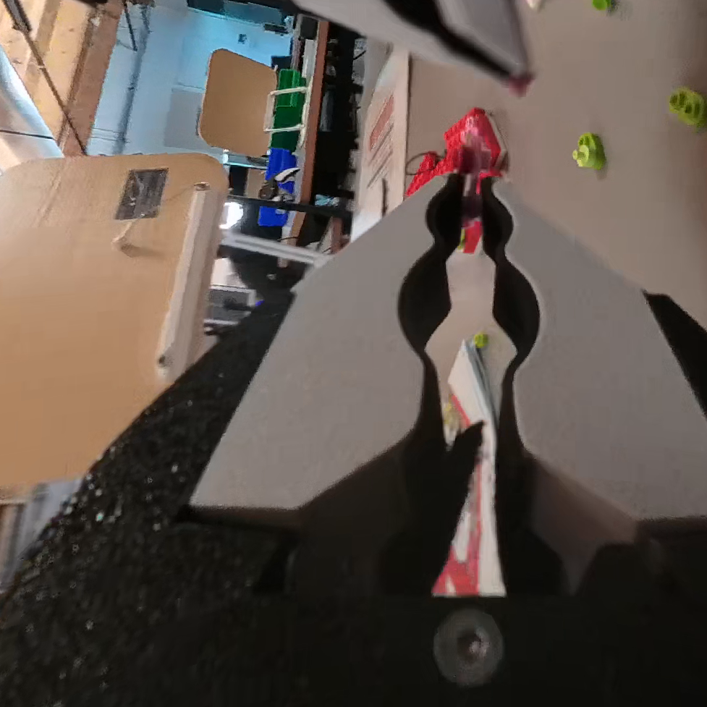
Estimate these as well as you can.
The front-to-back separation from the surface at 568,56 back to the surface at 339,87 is 182 cm.
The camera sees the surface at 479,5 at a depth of 13 cm.
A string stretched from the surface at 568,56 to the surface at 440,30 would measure 10 cm.
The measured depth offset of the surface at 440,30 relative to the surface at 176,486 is 6 cm.
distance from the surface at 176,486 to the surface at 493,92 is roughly 29 cm
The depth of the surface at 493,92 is 29 cm.
